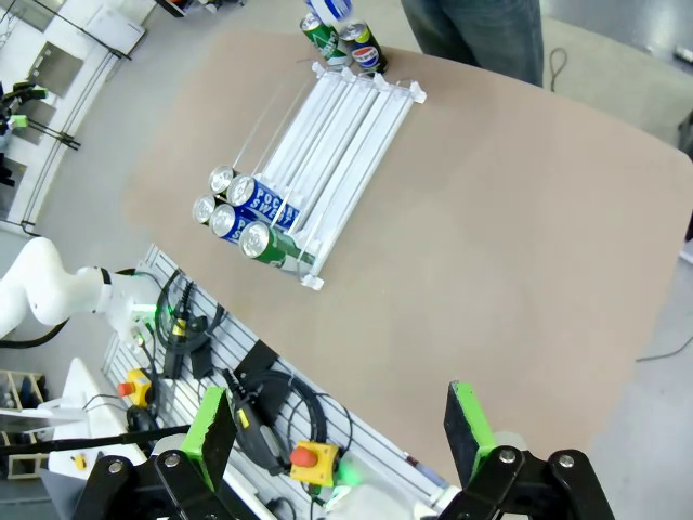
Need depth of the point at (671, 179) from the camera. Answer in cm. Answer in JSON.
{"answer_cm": 42.5}
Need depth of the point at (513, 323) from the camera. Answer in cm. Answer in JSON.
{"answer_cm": 49.8}
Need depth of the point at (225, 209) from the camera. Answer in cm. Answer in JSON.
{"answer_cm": 56.7}
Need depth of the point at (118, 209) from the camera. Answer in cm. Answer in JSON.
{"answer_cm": 255.7}
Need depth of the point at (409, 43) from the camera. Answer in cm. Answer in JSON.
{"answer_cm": 172.6}
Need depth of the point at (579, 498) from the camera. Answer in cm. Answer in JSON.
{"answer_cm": 7.3}
